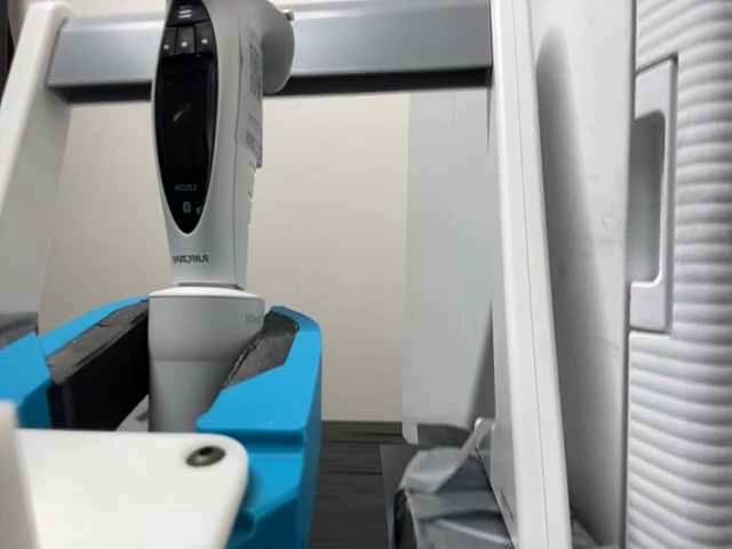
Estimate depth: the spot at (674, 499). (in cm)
Around 20.0 cm.

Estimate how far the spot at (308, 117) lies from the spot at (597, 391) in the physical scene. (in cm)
Around 81.8 cm.

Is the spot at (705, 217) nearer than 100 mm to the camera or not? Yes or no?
No.

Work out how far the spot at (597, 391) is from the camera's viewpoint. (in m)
Around 0.240 m.

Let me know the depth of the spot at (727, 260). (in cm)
Around 19.1 cm.

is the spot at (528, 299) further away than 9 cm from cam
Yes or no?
Yes.

